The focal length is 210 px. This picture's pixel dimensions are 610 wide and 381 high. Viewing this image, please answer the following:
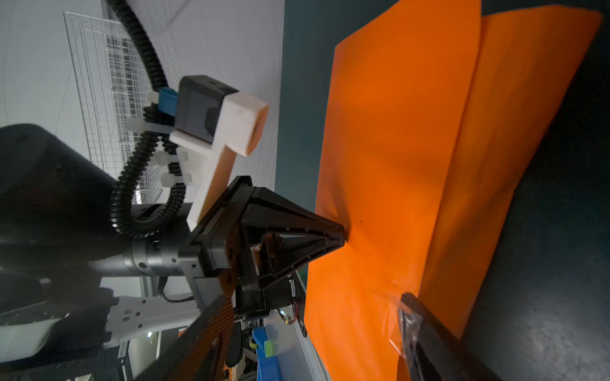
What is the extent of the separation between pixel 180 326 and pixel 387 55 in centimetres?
46.9

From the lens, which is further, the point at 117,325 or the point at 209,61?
the point at 209,61

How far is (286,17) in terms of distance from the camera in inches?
23.32

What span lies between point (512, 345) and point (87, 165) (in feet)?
0.973

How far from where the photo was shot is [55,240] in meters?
0.137

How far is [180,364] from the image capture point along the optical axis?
6.7cm

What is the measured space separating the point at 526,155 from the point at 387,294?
4.18 inches

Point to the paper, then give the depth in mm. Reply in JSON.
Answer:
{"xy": [395, 132], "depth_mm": 132}

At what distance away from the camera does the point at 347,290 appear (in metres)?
0.182

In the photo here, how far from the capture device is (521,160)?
4.46 inches

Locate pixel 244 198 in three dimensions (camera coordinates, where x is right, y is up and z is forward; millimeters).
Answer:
(-50, -9, 168)

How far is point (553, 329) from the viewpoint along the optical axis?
0.120 metres

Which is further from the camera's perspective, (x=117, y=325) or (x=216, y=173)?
(x=117, y=325)

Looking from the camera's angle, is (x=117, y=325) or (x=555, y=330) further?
(x=117, y=325)

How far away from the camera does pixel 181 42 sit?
1.840ft

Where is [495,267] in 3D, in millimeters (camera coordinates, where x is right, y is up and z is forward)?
(127, -51, 145)

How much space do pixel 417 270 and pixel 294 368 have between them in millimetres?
532

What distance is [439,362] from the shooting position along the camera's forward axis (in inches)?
2.36
